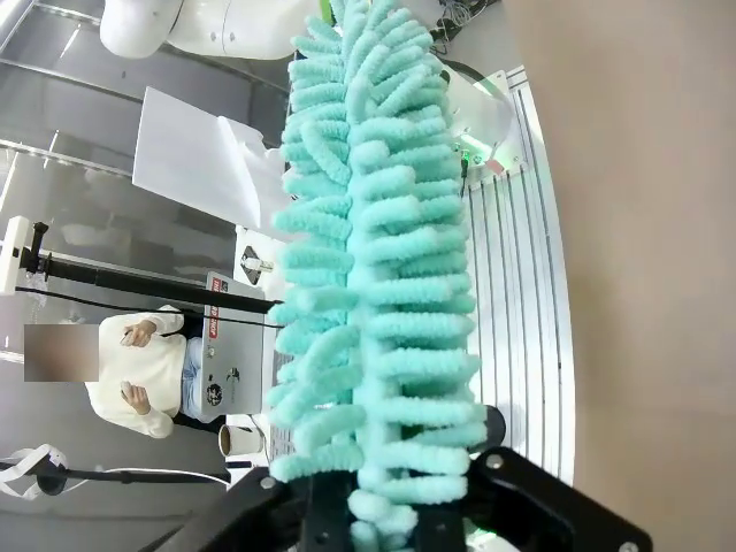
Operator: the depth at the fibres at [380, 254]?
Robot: 10.7 cm
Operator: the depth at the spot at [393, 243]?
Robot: 10.6 cm
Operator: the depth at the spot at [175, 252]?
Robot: 249.6 cm
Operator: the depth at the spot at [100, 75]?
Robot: 220.1 cm
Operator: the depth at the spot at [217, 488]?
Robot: 226.7 cm
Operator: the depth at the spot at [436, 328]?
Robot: 10.1 cm
